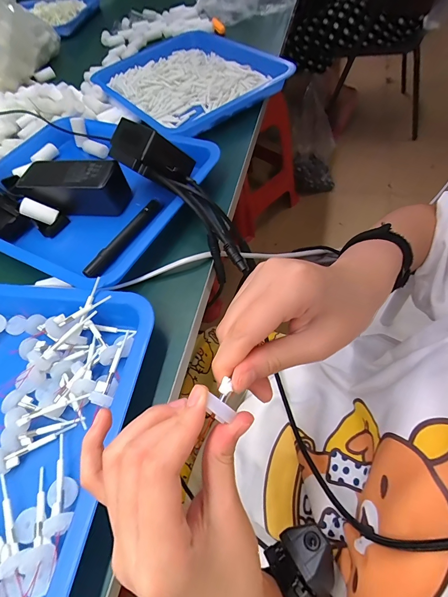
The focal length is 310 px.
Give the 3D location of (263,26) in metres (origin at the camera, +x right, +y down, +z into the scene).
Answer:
(0.088, -0.612, 0.702)

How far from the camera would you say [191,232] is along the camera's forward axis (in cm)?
38.5

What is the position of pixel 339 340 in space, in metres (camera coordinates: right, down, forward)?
(0.069, 0.025, 0.186)

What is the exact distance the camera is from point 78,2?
0.868 metres

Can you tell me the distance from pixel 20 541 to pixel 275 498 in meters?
0.236

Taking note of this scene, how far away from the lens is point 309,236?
4.677 feet

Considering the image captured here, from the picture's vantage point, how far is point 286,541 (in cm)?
22.9

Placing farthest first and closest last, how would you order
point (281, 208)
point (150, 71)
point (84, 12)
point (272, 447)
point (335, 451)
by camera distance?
point (281, 208), point (84, 12), point (150, 71), point (272, 447), point (335, 451)

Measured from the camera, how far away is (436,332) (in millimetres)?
279

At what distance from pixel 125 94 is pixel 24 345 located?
49.0cm

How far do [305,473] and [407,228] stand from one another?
0.917 ft

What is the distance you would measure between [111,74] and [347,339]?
686mm

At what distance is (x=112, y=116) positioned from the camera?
0.527 m

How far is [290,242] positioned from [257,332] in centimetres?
128.9

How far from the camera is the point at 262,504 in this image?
0.338 m

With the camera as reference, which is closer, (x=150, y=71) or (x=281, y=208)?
(x=150, y=71)

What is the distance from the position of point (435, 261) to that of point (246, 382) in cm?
27.0

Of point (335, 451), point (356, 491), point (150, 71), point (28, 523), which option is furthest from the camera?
point (150, 71)

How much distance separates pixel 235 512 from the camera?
16.0cm

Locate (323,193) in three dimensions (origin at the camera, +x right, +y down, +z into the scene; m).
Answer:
(0.474, -0.499, 1.487)

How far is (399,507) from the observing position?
8.33 inches

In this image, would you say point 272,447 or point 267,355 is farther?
point 272,447

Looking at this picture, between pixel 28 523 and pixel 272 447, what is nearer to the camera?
pixel 28 523
